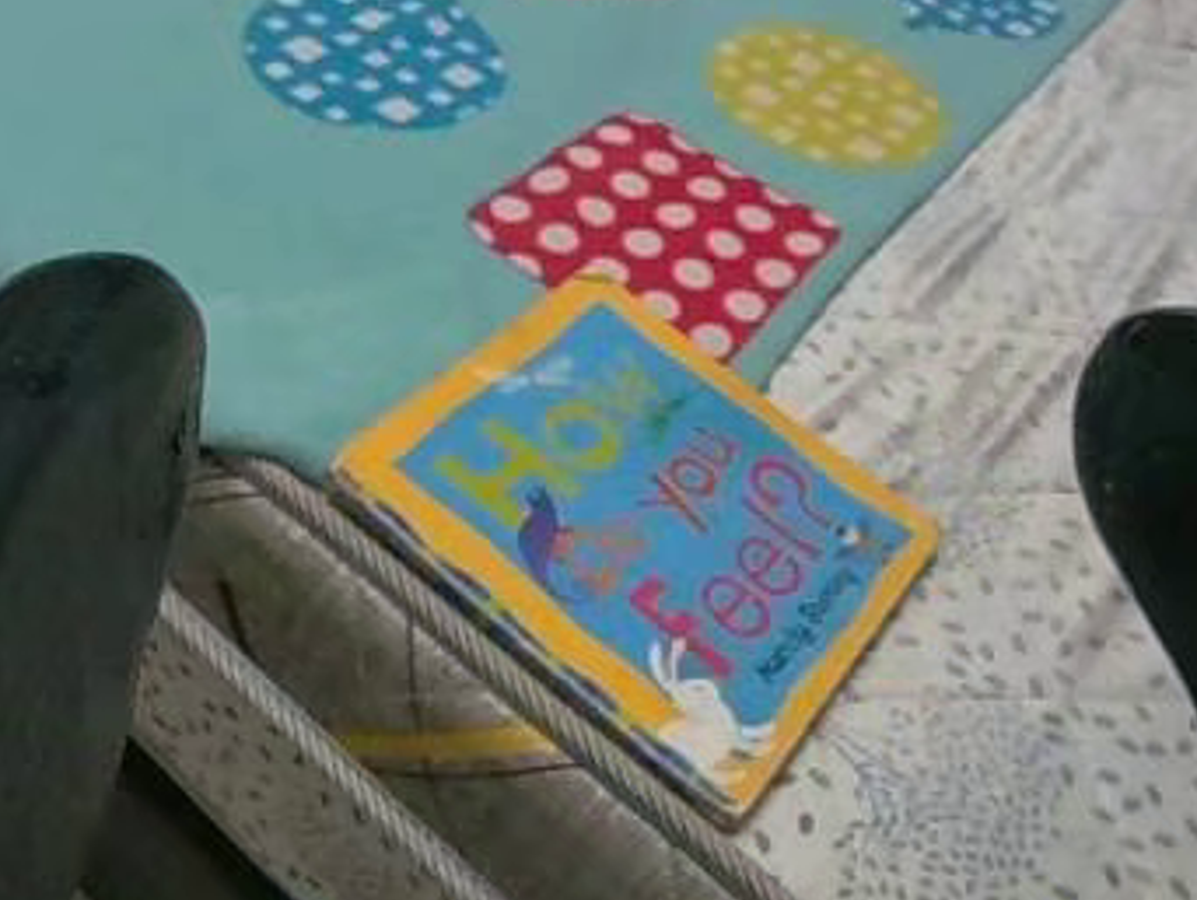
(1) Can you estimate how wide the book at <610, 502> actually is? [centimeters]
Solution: roughly 18.7cm
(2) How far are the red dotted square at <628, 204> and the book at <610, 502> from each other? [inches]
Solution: roughly 7.3in
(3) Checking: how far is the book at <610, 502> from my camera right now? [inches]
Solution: roughly 21.3in
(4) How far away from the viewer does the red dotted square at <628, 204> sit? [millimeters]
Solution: roughly 683mm
